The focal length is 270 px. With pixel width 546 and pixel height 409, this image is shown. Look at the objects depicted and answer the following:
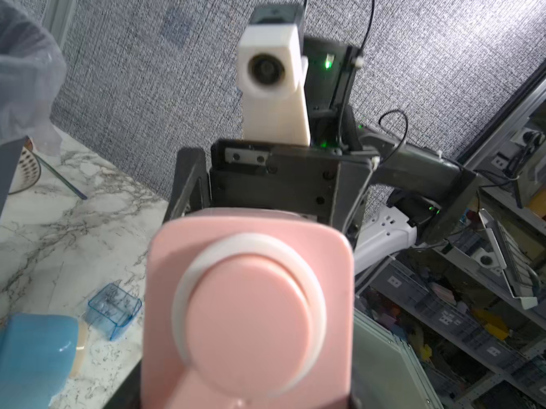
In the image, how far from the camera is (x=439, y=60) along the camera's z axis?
63.0cm

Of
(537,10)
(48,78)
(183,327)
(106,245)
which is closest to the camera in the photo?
(183,327)

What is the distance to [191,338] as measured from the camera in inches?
2.41

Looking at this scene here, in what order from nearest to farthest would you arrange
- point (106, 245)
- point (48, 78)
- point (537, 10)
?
point (48, 78) < point (106, 245) < point (537, 10)

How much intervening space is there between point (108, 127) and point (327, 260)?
30.84 inches

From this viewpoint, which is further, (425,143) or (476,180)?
(425,143)

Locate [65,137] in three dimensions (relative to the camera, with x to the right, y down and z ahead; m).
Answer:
(-0.496, -0.149, 0.588)

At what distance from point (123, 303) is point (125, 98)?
50.7 cm

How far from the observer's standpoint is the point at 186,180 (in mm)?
189

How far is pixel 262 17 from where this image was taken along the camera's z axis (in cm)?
14.3

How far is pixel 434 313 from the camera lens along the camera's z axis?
1.84 m

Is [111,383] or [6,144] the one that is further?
[6,144]

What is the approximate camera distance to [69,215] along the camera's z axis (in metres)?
0.43

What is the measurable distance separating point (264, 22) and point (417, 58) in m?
0.61

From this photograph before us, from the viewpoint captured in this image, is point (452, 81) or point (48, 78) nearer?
point (48, 78)

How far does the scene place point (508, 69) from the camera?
63.5cm

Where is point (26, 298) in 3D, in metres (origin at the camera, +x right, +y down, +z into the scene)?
(-0.301, 0.108, 0.294)

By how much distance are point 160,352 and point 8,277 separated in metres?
0.38

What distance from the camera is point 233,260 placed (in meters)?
0.06

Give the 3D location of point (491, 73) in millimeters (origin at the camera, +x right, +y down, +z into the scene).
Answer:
(451, -258, 638)

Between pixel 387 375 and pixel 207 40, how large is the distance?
2.791 ft

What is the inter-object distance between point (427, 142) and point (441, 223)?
11.24 inches

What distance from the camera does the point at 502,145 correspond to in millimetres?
658
